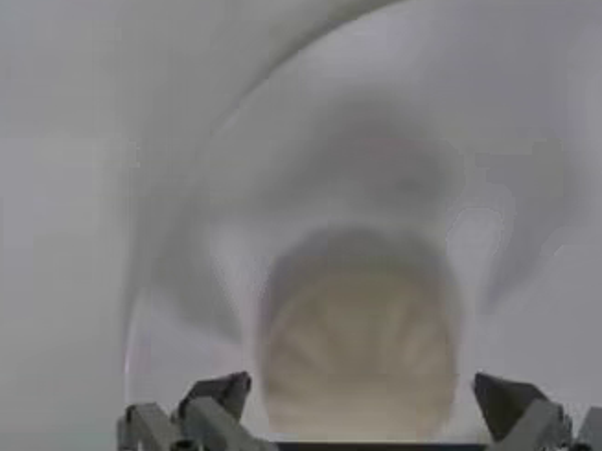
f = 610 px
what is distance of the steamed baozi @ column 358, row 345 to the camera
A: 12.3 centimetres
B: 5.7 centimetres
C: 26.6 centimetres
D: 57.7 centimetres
C
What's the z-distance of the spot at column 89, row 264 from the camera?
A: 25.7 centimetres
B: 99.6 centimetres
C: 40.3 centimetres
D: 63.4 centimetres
A
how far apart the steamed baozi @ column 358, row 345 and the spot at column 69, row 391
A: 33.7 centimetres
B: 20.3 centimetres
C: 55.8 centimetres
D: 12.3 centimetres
D
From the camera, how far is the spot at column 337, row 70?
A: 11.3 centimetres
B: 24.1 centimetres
B
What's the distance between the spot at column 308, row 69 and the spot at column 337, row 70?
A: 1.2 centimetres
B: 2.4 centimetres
A
